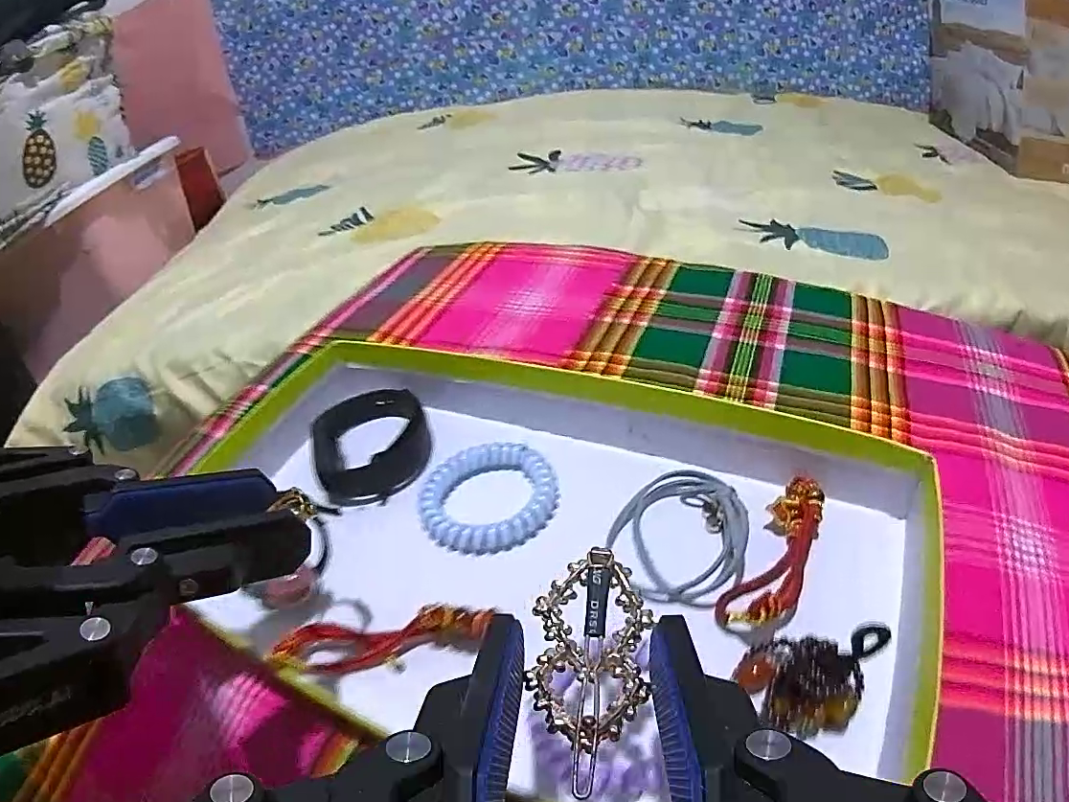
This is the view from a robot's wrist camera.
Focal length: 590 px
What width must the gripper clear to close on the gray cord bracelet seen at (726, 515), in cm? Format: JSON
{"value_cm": 4.4}
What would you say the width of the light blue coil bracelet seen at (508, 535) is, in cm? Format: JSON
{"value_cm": 5.5}
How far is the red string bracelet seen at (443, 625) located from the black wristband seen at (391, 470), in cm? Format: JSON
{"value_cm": 8.1}
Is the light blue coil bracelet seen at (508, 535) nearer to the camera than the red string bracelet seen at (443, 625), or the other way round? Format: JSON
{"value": "red string bracelet"}
